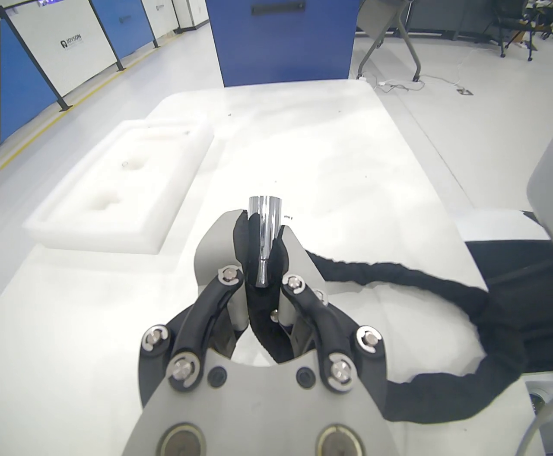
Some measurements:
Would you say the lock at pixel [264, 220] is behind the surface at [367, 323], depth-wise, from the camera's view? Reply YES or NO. NO
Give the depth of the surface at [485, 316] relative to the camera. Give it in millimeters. 170
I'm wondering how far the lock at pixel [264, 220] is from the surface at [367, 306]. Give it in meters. 0.154
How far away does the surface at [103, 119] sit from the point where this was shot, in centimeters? 214.0
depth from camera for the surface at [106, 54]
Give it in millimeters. 3076
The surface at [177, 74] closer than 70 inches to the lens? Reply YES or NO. NO
